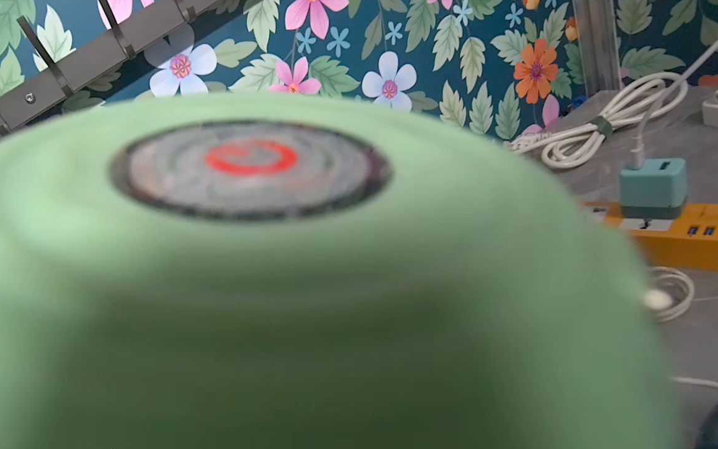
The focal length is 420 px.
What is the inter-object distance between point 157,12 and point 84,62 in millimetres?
94

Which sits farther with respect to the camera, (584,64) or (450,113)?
(584,64)

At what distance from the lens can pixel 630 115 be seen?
66.4cm

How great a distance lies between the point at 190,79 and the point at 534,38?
1.755 feet

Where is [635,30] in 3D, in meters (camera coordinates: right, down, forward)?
(0.396, -0.269, 0.768)

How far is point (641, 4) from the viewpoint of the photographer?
2.454 ft

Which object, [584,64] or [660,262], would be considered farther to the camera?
[584,64]

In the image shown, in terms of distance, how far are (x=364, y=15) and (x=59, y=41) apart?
1.237 feet

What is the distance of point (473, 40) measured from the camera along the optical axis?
683 millimetres

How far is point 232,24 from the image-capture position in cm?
49.6

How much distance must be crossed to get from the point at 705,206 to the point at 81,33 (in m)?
0.625

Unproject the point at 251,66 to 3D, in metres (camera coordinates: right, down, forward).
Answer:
(-0.138, -0.185, 0.516)

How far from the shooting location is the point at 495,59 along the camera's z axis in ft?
2.336

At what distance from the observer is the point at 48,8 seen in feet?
1.261

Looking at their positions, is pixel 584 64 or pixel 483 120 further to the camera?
pixel 584 64

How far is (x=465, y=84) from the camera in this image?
693mm

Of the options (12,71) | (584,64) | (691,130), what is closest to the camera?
(12,71)

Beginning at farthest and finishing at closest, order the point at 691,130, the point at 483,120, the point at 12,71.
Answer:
the point at 483,120 > the point at 691,130 > the point at 12,71

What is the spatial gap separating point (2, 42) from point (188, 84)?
0.198 metres

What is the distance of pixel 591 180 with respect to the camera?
607 millimetres

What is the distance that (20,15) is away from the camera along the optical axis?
0.372 meters

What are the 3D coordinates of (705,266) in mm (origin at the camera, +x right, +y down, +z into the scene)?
(283, 36, 437)

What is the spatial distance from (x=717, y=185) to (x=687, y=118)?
155 mm
